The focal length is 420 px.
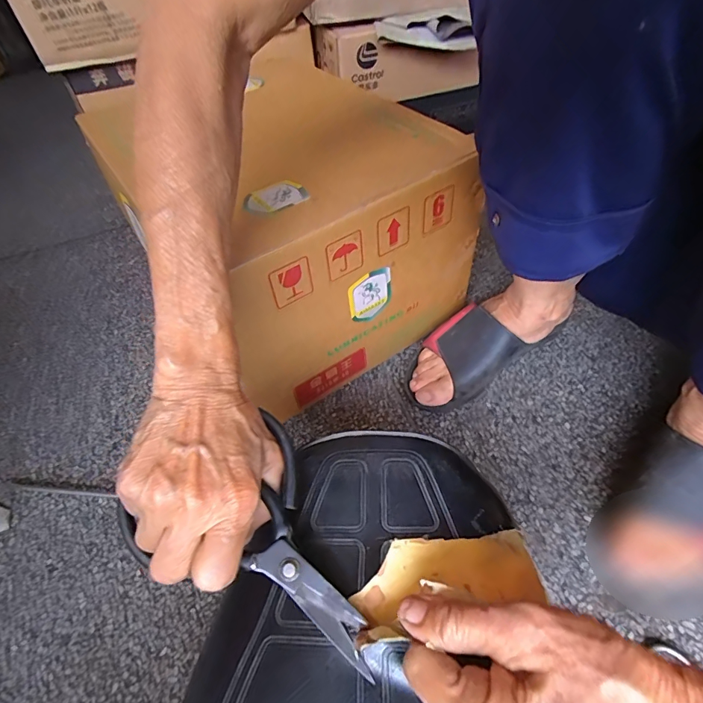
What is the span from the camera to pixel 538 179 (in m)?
0.238

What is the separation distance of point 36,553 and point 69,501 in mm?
52

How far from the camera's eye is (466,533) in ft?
0.876

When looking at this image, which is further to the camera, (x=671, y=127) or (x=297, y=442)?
(x=297, y=442)

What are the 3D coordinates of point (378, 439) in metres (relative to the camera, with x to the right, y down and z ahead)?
(0.020, 0.064, 0.306)

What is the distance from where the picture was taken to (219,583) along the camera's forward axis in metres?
0.218

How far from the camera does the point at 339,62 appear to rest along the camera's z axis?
618 millimetres

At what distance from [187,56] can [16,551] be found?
483mm

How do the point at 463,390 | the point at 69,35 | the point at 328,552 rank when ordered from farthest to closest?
the point at 69,35
the point at 463,390
the point at 328,552

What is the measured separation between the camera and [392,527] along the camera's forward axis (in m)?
0.265

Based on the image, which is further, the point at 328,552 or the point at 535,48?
the point at 328,552

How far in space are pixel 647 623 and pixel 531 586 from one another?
0.182 m

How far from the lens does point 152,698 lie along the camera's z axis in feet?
1.121

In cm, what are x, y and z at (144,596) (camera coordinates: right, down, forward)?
(-19.2, 22.8, 38.8)

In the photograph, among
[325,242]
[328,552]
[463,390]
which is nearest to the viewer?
[328,552]

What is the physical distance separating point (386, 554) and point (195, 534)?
112 mm

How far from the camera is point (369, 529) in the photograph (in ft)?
0.871

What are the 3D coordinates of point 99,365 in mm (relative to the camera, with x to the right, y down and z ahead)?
(-344, 19, 571)

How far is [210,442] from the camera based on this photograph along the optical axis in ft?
0.785

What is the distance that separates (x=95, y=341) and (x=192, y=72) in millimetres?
489

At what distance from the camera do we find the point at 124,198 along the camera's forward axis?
45.0 cm

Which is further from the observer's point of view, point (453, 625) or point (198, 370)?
point (198, 370)

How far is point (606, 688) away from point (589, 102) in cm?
24.9
